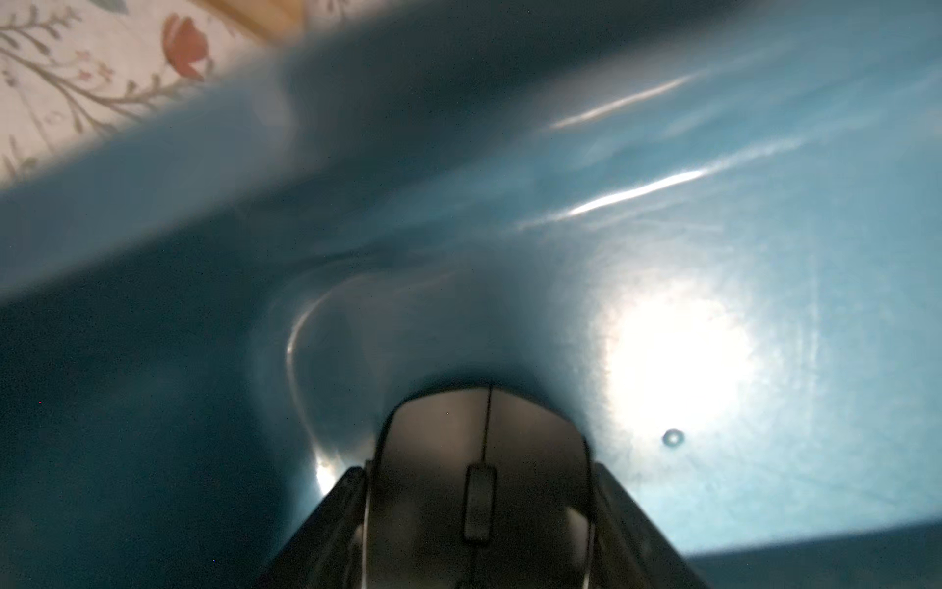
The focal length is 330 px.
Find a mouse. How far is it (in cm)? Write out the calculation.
Position in the image: (469, 487)
Edge pixels: (369, 487), (591, 487)
Size in pixels = 591 − 369 = 222 px
True size ≈ 5.5 cm
Depth = focal length × true size / size in pixels = 330 × 5.5 / 222 = 8.2 cm
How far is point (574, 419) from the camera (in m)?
0.092
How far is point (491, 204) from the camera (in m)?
0.079
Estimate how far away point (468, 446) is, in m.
0.082
